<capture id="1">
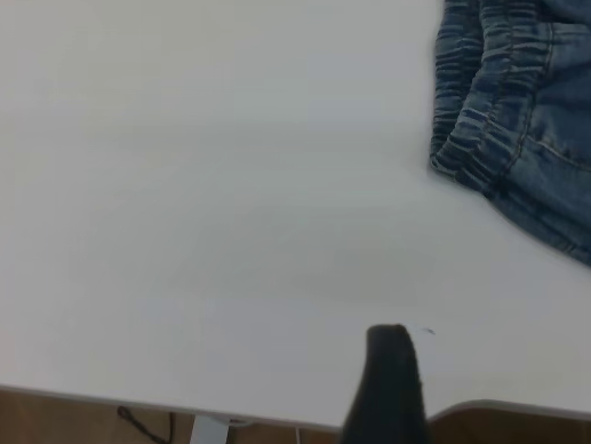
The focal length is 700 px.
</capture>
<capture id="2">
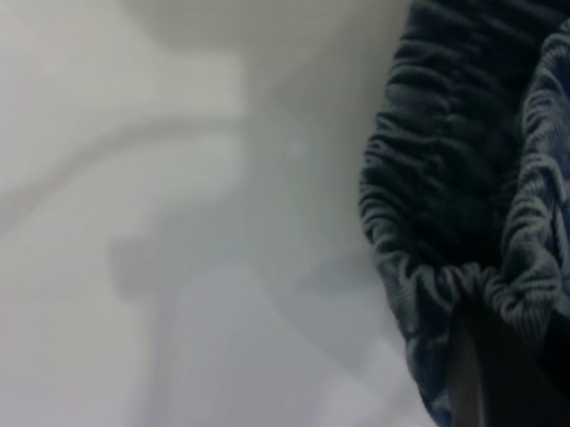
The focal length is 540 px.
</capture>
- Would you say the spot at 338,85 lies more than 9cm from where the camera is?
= Yes
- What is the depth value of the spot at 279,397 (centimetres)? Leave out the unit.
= 15.8
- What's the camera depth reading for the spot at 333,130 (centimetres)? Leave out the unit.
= 14.6
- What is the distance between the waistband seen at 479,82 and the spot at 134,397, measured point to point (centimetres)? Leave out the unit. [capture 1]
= 28.5
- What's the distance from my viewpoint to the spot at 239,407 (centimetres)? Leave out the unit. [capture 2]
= 15.7
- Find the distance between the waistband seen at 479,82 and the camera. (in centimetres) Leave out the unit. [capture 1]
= 45.1
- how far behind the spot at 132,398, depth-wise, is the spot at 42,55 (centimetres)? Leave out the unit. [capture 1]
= 14.3
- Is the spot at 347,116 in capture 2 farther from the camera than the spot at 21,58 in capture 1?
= No
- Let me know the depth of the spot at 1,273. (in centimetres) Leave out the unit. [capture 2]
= 14.6
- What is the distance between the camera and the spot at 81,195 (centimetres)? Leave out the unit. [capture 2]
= 14.4
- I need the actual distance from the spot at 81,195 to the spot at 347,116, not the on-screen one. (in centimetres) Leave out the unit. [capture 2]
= 7.3
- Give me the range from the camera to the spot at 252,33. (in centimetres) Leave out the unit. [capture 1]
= 52.1
